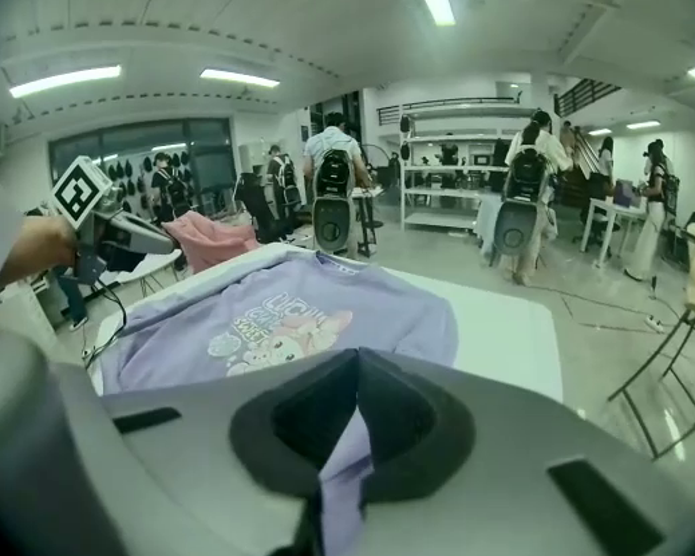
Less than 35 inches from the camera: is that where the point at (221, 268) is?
yep
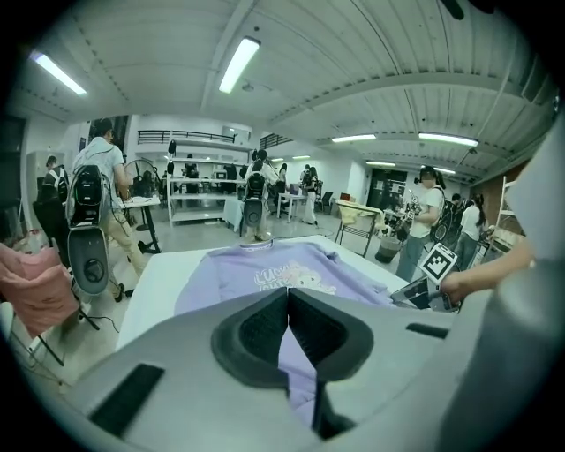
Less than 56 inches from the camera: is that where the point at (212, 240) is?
nope
